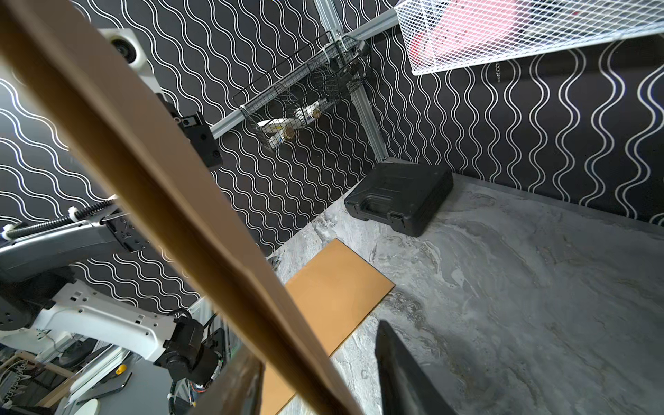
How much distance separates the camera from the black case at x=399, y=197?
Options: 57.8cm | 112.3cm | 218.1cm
57.8cm

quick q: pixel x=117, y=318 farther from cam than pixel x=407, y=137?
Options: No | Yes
No

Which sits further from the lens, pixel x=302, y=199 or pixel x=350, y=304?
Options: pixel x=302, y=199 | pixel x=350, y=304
pixel x=302, y=199

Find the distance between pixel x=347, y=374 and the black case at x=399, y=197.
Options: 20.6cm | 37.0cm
37.0cm

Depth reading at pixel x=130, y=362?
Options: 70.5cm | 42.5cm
70.5cm

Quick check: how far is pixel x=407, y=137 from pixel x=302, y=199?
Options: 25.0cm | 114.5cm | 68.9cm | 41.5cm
41.5cm

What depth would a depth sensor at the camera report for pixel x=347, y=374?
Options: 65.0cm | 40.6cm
40.6cm

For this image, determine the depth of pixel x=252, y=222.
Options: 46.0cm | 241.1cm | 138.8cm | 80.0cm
80.0cm

